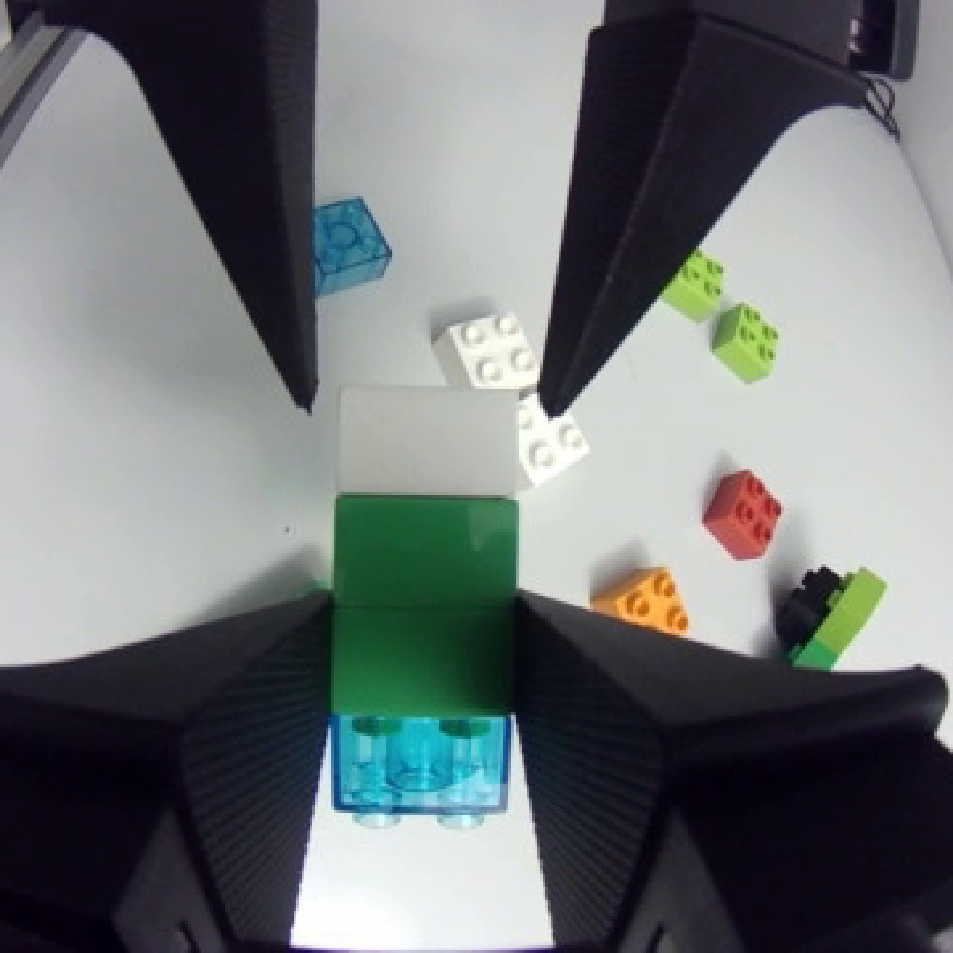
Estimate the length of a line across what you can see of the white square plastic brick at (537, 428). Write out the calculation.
Physical size ~ 3.3 cm
Opposite edges: (520, 400), (563, 472)
Size in the image = sqrt((563 - 520)**2 + (472 - 400)**2) = 84 px
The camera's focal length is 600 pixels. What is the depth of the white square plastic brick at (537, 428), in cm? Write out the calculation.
Depth = focal length * physical size / size in the image = 600 * 3.3 / 84 = 23.6 cm
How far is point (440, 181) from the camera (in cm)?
27.2
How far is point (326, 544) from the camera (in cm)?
21.3
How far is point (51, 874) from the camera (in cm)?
2.5
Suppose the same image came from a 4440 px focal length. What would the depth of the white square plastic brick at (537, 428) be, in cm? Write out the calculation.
Depth = focal length * physical size / size in the image = 4440 * 3.3 / 84 = 174.4 cm
